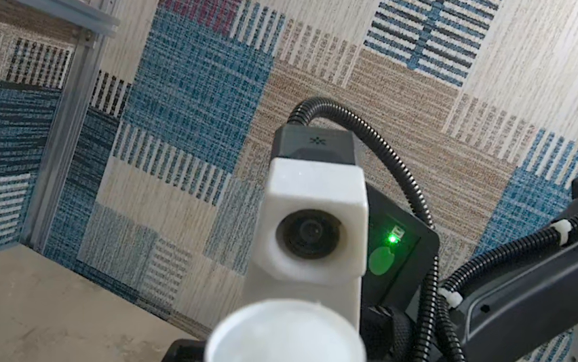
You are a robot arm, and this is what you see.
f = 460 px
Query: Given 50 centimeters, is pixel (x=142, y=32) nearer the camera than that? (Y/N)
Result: N
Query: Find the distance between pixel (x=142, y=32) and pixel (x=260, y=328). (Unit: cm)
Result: 77.4 centimeters
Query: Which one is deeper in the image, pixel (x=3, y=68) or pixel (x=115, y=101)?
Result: Pixel (x=115, y=101)
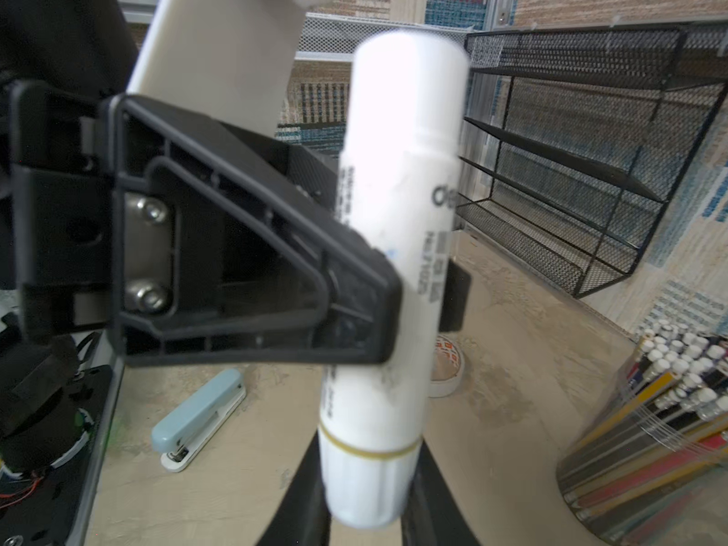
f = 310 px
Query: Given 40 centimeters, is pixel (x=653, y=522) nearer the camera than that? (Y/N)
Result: Y
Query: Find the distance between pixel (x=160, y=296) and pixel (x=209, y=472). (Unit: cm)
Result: 32.4 centimeters
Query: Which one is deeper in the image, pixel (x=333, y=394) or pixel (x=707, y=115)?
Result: Pixel (x=707, y=115)
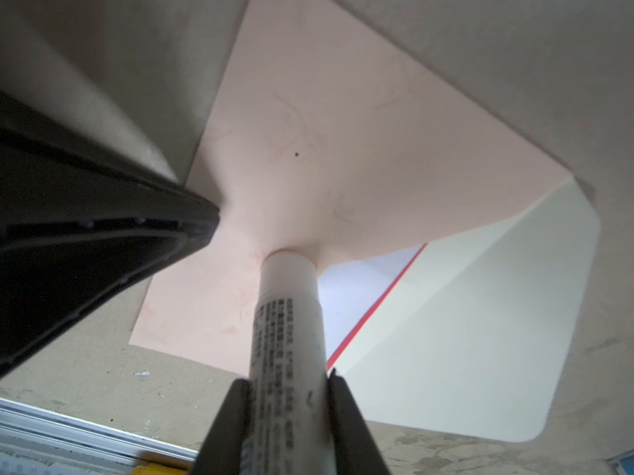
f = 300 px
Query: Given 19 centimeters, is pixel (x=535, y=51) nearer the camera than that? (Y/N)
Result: Y
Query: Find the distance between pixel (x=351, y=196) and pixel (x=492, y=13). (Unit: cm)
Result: 5.8 centimeters
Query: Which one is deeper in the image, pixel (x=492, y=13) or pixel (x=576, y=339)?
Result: Pixel (x=576, y=339)
